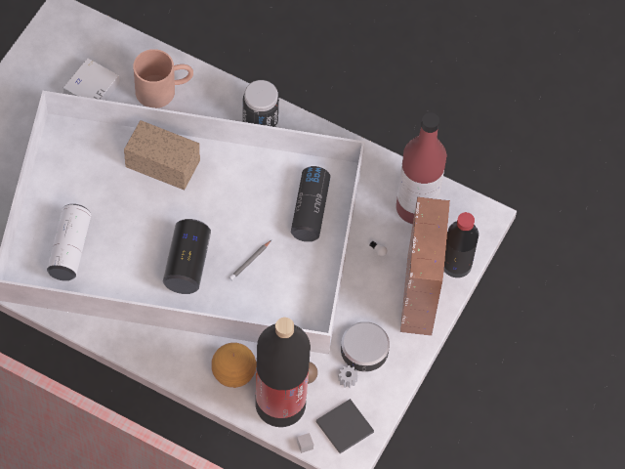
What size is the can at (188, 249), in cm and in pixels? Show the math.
Real size ≈ 13.3 cm
Endpoints: (179, 292), (195, 219)
Size in pixels = √((195 - 179)² + (292 - 219)²) = 75 px
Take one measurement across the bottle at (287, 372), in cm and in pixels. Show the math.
Real size ≈ 8.6 cm
Endpoints: (256, 371), (307, 373)
Size in pixels = √((307 - 256)² + (373 - 371)²) = 51 px
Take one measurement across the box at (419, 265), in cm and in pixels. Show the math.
Real size ≈ 6.1 cm
Endpoints: (407, 264), (443, 268)
Size in pixels = √((443 - 407)² + (268 - 264)²) = 36 px
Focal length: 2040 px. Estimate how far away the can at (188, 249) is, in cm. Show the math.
Distance from the camera = focal length · real size / size in pixels = 2040 · 13.3 / 75 = 361.8 cm
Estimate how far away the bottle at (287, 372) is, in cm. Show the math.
Distance from the camera = focal length · real size / size in pixels = 2040 · 8.6 / 51 = 344.0 cm
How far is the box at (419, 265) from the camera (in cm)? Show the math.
Distance from the camera = focal length · real size / size in pixels = 2040 · 6.1 / 36 = 345.7 cm
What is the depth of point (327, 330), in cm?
360.9
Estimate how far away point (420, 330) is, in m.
3.60
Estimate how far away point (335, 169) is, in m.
3.77
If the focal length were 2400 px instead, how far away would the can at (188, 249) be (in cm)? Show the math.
Distance from the camera = focal length · real size / size in pixels = 2400 · 13.3 / 75 = 425.6 cm
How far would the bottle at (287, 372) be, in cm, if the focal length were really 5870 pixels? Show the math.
Distance from the camera = focal length · real size / size in pixels = 5870 · 8.6 / 51 = 989.8 cm
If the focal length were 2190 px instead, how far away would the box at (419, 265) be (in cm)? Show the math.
Distance from the camera = focal length · real size / size in pixels = 2190 · 6.1 / 36 = 371.1 cm
